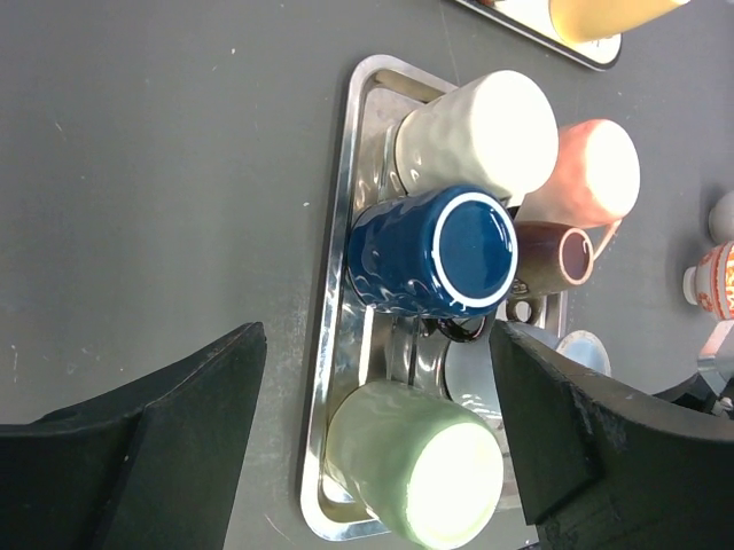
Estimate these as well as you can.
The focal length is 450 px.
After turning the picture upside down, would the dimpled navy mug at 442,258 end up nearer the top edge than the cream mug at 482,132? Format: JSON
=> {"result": "yes"}
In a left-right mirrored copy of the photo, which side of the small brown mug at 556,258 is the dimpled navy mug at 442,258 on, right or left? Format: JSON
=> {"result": "right"}
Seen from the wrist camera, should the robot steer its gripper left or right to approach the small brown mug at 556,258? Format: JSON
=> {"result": "right"}
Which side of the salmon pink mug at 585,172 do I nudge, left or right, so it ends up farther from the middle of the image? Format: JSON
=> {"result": "left"}
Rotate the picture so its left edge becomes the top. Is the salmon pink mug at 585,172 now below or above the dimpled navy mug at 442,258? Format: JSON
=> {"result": "below"}
